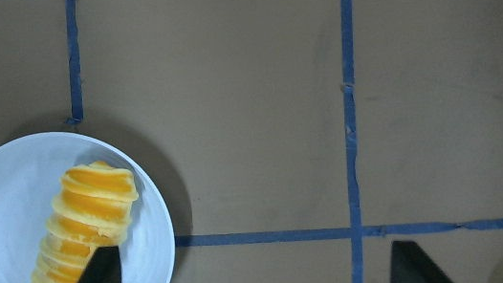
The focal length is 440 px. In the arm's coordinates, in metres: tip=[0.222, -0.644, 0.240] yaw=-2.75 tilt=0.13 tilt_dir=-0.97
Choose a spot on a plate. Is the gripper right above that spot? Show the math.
Plate: at (0, 209)
Where the gripper would land: (242, 161)
Gap right in the picture ≈ -0.222 m
Gap up in the picture ≈ -0.040 m
Picture right, in the arm's axes = (cos(yaw), sin(yaw)) = (cos(-2.75), sin(-2.75)) = (-0.924, -0.382)
Picture up, in the arm's axes = (-sin(yaw), cos(yaw)) = (0.382, -0.924)
Move = gap right * picture right + gap up * picture up = -0.222 * (-0.924, -0.382) + (-0.040) * (0.382, -0.924) = (0.190, 0.122) m
New position = tip + move = (0.222, -0.644) + (0.190, 0.122) = (0.412, -0.522) m
Length of the move = sqrt(0.190^2 + 0.122^2) = 0.226 m
Lined up (within 0.02 m)? 0.226 >= 0.02, so no
